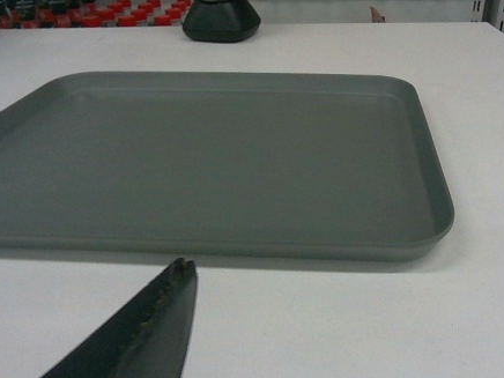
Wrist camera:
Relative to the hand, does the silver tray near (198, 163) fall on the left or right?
left
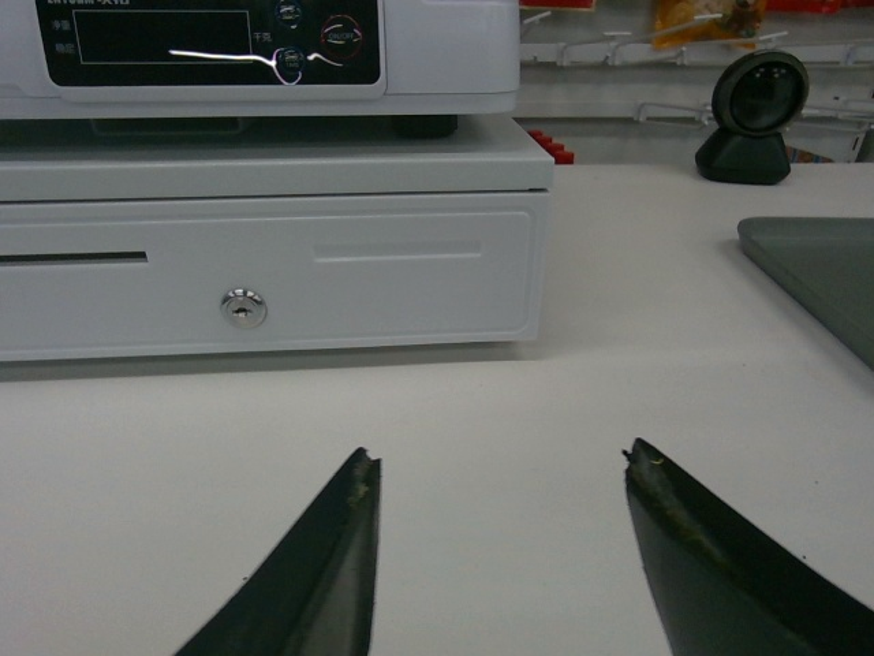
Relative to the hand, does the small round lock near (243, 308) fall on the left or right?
left
